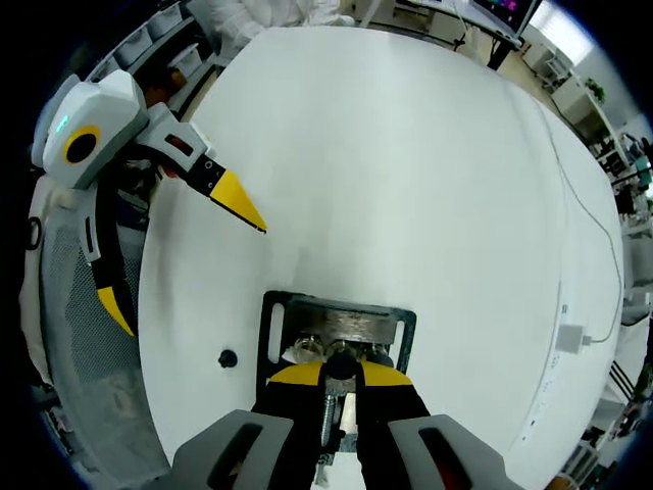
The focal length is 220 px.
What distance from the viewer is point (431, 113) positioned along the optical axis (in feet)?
0.694

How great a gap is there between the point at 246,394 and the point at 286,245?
0.519ft

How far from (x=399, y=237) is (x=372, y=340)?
9.9 centimetres

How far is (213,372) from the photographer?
0.177 m

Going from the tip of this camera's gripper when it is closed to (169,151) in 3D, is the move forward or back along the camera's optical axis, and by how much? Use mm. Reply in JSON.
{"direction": "back", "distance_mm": 29}

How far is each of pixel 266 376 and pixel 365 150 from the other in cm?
24.4

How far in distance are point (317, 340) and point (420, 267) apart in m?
0.115

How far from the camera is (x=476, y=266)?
0.192m

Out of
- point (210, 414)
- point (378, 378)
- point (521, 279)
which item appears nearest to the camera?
point (378, 378)

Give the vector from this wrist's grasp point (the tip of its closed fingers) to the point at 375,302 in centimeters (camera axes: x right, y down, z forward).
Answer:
(3.1, -2.3, 6.2)

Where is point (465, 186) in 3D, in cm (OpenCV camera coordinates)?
(14.4, -8.2, 20.1)

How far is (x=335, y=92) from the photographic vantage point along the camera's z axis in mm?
212

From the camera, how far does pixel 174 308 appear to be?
7.21 inches

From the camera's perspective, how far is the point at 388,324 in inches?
5.64

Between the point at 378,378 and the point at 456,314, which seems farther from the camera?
the point at 456,314

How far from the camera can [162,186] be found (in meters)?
0.198

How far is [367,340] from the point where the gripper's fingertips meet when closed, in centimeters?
2.4

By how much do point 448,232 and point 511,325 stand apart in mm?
143

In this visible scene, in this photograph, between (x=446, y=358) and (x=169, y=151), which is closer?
(x=169, y=151)

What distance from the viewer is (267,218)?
194 millimetres

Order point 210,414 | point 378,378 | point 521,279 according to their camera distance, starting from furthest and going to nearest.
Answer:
point 521,279 → point 210,414 → point 378,378

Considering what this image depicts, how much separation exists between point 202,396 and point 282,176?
0.258m

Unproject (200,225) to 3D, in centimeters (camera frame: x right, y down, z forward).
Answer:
(-14.3, -3.6, 19.3)

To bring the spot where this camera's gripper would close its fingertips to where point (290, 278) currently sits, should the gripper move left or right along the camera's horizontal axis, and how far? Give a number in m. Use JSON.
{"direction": "left", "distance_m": 0.045}

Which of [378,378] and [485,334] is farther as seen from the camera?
[485,334]

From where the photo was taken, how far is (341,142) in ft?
0.668

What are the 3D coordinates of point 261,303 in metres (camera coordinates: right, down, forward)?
(-0.068, 0.040, 0.186)
